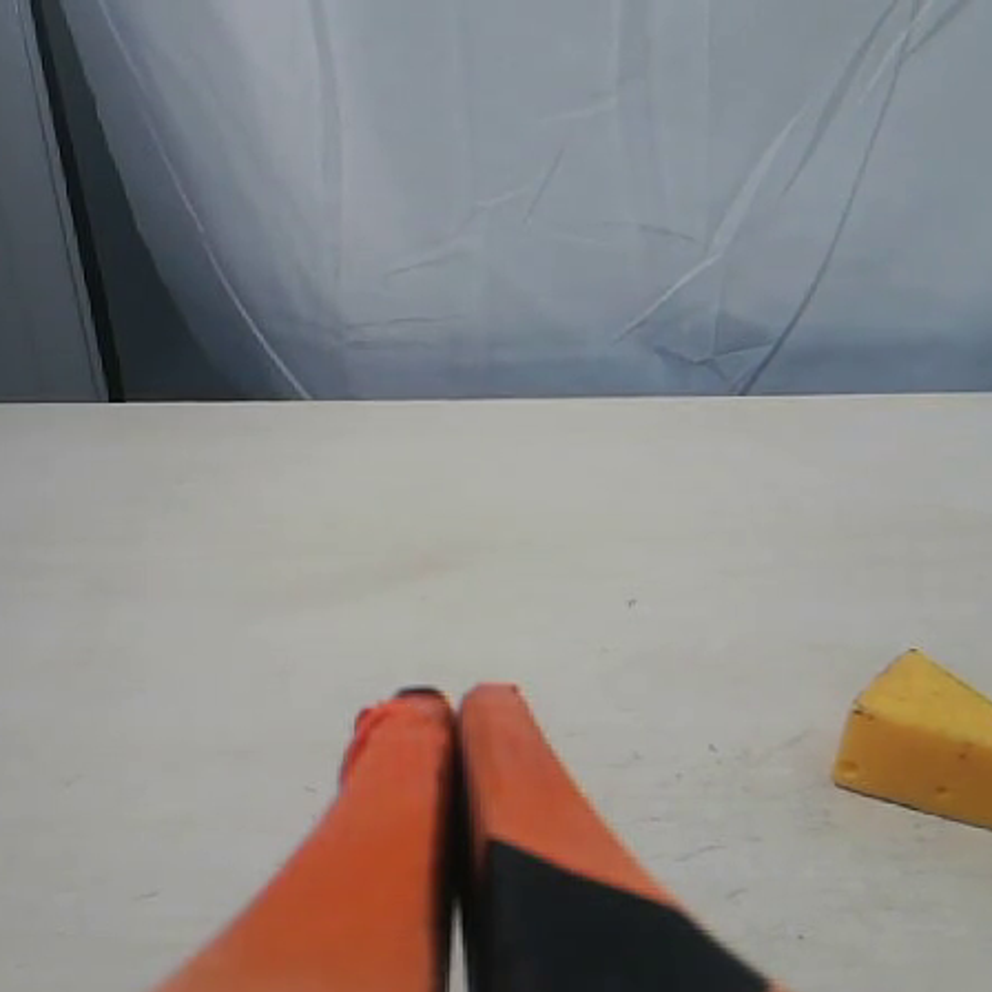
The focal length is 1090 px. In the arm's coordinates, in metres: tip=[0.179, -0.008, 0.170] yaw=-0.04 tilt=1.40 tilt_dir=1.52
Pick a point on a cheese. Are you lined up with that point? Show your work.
Cheese: pixel (935, 747)
Where the gripper would land if lowered vertically: below the image
Offset right in the image ≈ 0.161 m
Offset up in the image ≈ 0.178 m
Image right, in the arm's axes = (cos(yaw), sin(yaw)) = (cos(-0.04), sin(-0.04)) = (0.999, -0.040)
Image up, in the arm's axes = (-sin(yaw), cos(yaw)) = (0.040, 0.999)
Move = offset right × image right + offset up × image up = 0.161 × (0.999, -0.040) + 0.178 × (0.040, 0.999) = (0.168, 0.171) m
Goal = tip + move = (0.179, -0.008) + (0.168, 0.171) = (0.347, 0.163) m
Distance to move = √(0.168² + 0.171²) = 0.240 m
Lined up (within 0.02 m)? 0.240 ≥ 0.02, so no
